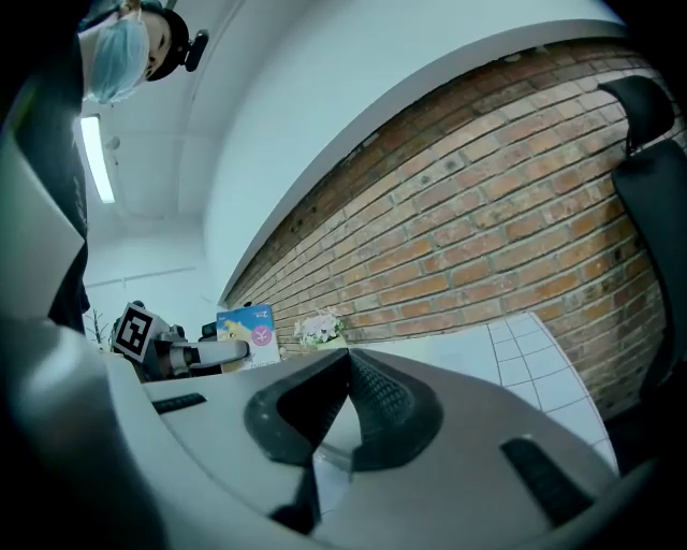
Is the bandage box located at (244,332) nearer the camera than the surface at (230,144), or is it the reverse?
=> The bandage box located at (244,332)
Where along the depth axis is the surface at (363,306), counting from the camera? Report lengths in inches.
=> 25 inches
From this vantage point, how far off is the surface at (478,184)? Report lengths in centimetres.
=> 33 centimetres
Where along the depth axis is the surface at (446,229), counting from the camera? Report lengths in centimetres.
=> 41 centimetres
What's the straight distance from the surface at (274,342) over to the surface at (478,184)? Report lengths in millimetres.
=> 583 millimetres
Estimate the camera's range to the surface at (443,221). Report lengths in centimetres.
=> 41 centimetres
